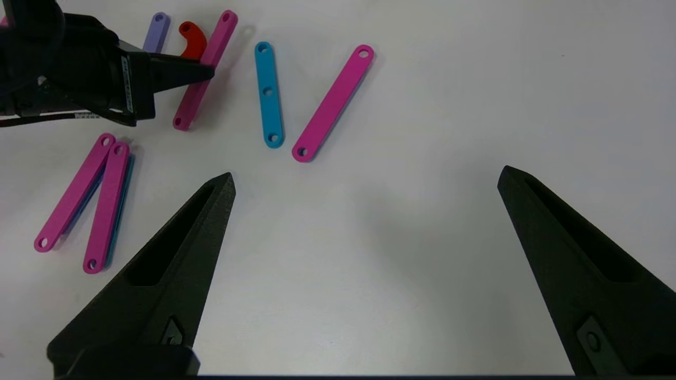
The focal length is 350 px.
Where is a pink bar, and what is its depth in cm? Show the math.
Pixel: (55, 227)
Edges: (39, 251), (112, 135)
Span in the image = sqrt((112 - 39)^2 + (251 - 135)^2) = 137 px
Physical span: about 12.9 cm
Distance from the camera = focal length * physical span / span in the image = 350 * 12.9 / 137 = 33.0 cm
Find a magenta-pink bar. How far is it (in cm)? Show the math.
Pixel: (118, 156)
Edges: (91, 273), (122, 142)
Span in the image = sqrt((122 - 91)^2 + (273 - 142)^2) = 135 px
Physical span: about 13.0 cm
Distance from the camera = focal length * physical span / span in the image = 350 * 13.0 / 135 = 33.7 cm
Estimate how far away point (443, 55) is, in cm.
32.8
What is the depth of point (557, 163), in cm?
28.7
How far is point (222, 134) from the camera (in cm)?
34.0
